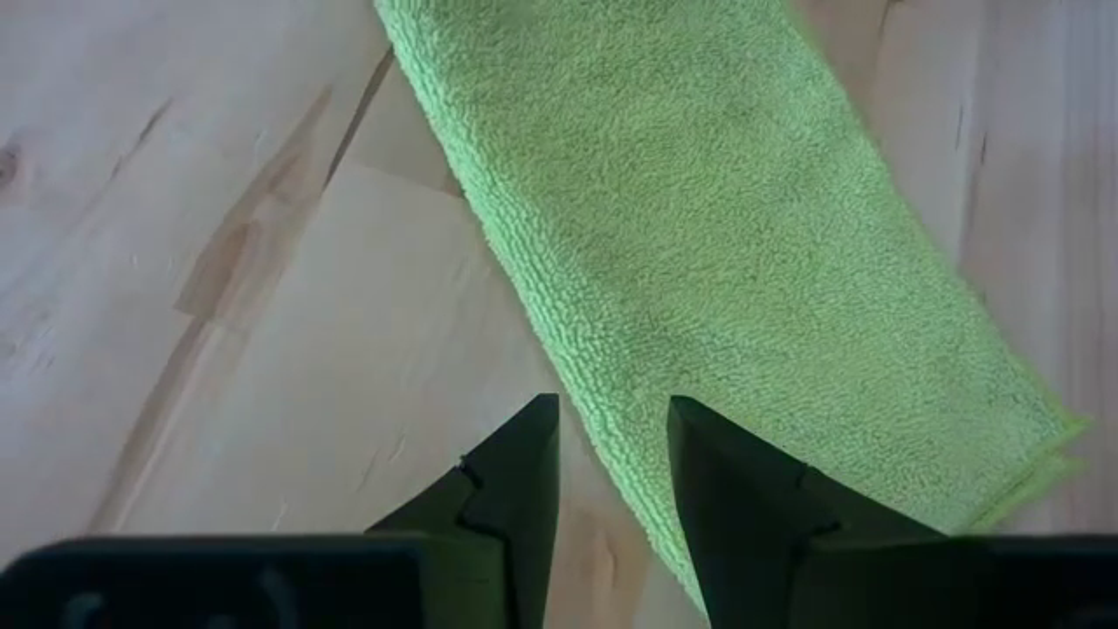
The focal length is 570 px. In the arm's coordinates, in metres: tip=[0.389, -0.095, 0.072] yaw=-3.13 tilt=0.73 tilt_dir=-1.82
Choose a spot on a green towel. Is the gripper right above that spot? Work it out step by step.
Green towel: at (736, 280)
Spot straight below the gripper: (551, 455)
Error right in the image ≈ 0.059 m
Error up in the image ≈ 0.056 m
Image right, in the arm's axes = (cos(yaw), sin(yaw)) = (cos(-3.13), sin(-3.13)) = (-1.000, -0.012)
Image up, in the arm's axes = (-sin(yaw), cos(yaw)) = (0.012, -1.000)
Move = error right * image right + error up * image up = 0.059 * (-1.000, -0.012) + 0.056 * (0.012, -1.000) = (-0.058, -0.057) m
Target = tip + move = (0.389, -0.095) + (-0.058, -0.057) = (0.331, -0.152) m
Length of the move = sqrt((-0.058)^2 + (-0.057)^2) = 0.081 m
Lined up (within 0.02 m)? 0.081 >= 0.02, so no
